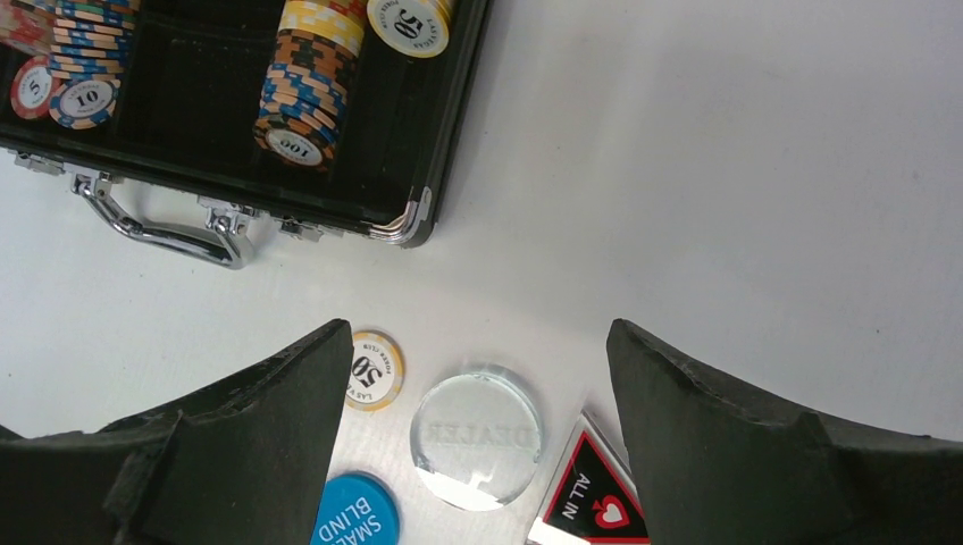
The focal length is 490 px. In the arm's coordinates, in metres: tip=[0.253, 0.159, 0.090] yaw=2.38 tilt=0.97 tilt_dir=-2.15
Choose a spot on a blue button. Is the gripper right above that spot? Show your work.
Blue button: at (356, 511)
Spot straight below the gripper: (528, 318)
Error right in the image ~ -0.086 m
Error up in the image ~ -0.098 m
Image right, in the arm's axes = (cos(yaw), sin(yaw)) = (cos(2.38), sin(2.38)) = (-0.724, 0.690)
Image up, in the arm's axes = (-sin(yaw), cos(yaw)) = (-0.690, -0.724)
Move = error right * image right + error up * image up = -0.086 * (-0.724, 0.690) + (-0.098) * (-0.690, -0.724) = (0.130, 0.012) m
New position = tip + move = (0.253, 0.159) + (0.130, 0.012) = (0.383, 0.171) m
Distance to move = sqrt(0.130**2 + 0.012**2) = 0.131 m
Lined up (within 0.02 m)? 0.131 >= 0.02, so no
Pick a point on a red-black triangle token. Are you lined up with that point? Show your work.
Red-black triangle token: at (589, 513)
Spot straight below the gripper: (528, 318)
Error right in the image ~ 0.028 m
Error up in the image ~ -0.086 m
Image right, in the arm's axes = (cos(yaw), sin(yaw)) = (cos(2.38), sin(2.38)) = (-0.724, 0.690)
Image up, in the arm's axes = (-sin(yaw), cos(yaw)) = (-0.690, -0.724)
Move = error right * image right + error up * image up = 0.028 * (-0.724, 0.690) + (-0.086) * (-0.690, -0.724) = (0.039, 0.082) m
New position = tip + move = (0.253, 0.159) + (0.039, 0.082) = (0.292, 0.241) m
Distance to move = sqrt(0.039**2 + 0.082**2) = 0.091 m
Lined up (within 0.02 m)? 0.091 >= 0.02, so no
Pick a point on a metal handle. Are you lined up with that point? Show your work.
Metal handle: at (195, 243)
Spot straight below the gripper: (528, 318)
Error right in the image ~ -0.186 m
Error up in the image ~ 0.040 m
Image right, in the arm's axes = (cos(yaw), sin(yaw)) = (cos(2.38), sin(2.38)) = (-0.724, 0.690)
Image up, in the arm's axes = (-sin(yaw), cos(yaw)) = (-0.690, -0.724)
Move = error right * image right + error up * image up = -0.186 * (-0.724, 0.690) + 0.040 * (-0.690, -0.724) = (0.107, -0.157) m
New position = tip + move = (0.253, 0.159) + (0.107, -0.157) = (0.360, 0.002) m
Distance to move = sqrt(0.107**2 + (-0.157)**2) = 0.190 m
Lined up (within 0.02 m)? 0.190 >= 0.02, so no
